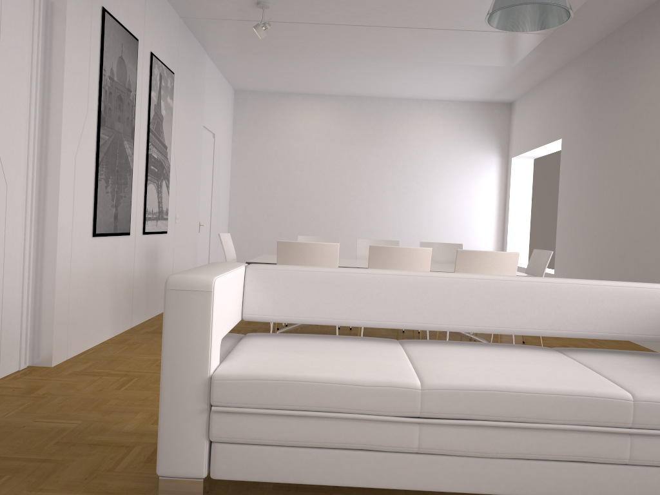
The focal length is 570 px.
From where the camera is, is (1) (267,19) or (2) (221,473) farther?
(1) (267,19)

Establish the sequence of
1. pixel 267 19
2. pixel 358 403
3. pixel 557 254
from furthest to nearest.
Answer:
1. pixel 557 254
2. pixel 267 19
3. pixel 358 403

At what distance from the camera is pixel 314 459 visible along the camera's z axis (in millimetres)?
2048

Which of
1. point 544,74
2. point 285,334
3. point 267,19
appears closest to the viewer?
point 285,334

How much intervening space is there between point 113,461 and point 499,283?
74.3 inches

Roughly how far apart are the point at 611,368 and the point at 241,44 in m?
6.26

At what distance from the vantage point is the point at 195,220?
7629mm

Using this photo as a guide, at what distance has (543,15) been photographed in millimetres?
3294

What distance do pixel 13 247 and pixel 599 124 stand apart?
21.1 feet

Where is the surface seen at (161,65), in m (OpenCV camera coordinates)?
(-1.72, -1.74, 5.84)

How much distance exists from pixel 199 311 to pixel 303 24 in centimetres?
520

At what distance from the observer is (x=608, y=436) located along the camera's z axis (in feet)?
6.65

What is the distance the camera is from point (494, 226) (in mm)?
10704

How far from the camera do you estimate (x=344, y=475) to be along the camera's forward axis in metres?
2.05

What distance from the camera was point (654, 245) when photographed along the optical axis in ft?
18.4

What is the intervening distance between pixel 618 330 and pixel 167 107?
4966 millimetres

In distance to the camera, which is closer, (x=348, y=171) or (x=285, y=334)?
(x=285, y=334)

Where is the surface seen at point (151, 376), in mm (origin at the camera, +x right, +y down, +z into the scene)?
(-1184, 934, 3797)

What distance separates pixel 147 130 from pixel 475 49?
13.4ft

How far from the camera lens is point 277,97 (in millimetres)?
10716

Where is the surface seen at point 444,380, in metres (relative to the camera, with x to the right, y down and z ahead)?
(0.41, 0.52, 2.06)

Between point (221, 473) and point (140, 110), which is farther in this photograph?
point (140, 110)

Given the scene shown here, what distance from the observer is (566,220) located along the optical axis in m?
7.80
